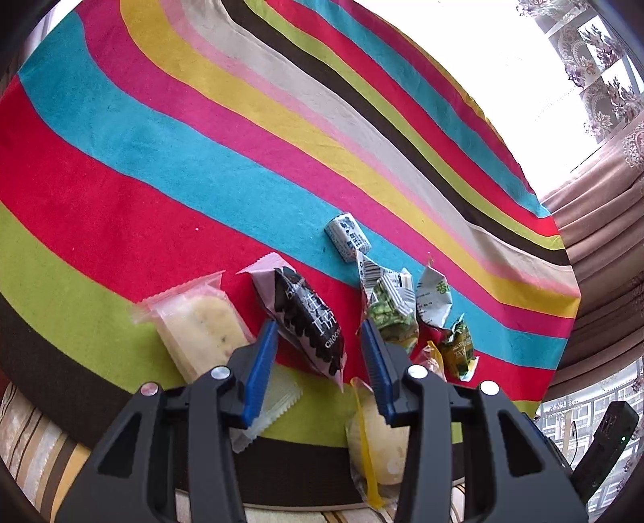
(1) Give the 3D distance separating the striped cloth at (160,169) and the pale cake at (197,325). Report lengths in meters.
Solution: 0.112 meters
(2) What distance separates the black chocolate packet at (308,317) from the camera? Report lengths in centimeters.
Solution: 11.9 centimeters
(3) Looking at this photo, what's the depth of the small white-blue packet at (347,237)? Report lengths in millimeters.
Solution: 178 millimeters
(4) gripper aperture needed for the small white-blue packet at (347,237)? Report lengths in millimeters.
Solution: 25 millimeters
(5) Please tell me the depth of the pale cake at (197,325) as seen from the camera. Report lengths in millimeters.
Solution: 95 millimeters
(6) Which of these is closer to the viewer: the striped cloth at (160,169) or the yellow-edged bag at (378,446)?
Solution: the yellow-edged bag
